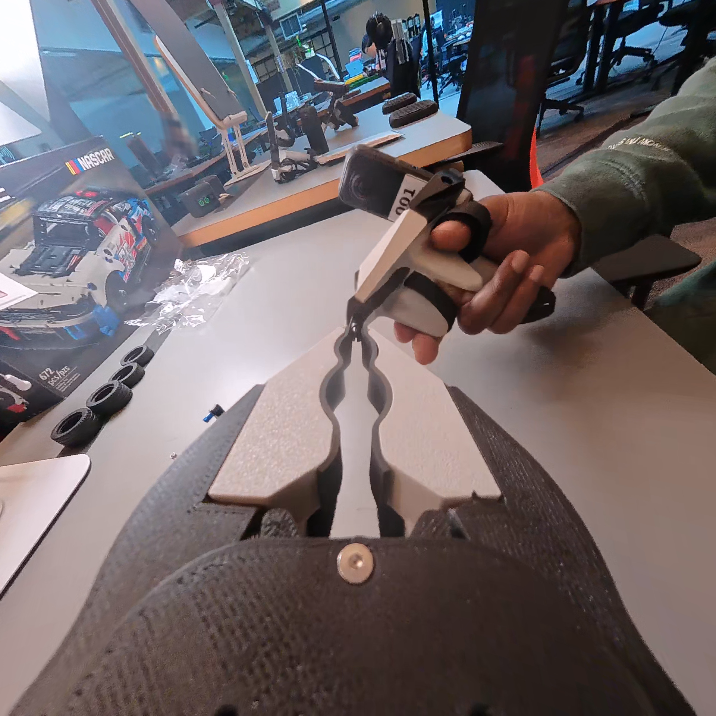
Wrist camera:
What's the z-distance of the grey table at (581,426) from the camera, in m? 0.195
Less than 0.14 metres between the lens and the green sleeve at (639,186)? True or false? False
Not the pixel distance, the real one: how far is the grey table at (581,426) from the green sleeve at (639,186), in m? 0.165
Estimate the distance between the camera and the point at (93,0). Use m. 3.425
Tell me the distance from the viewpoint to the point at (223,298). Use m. 0.523
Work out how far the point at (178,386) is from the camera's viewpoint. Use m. 0.375
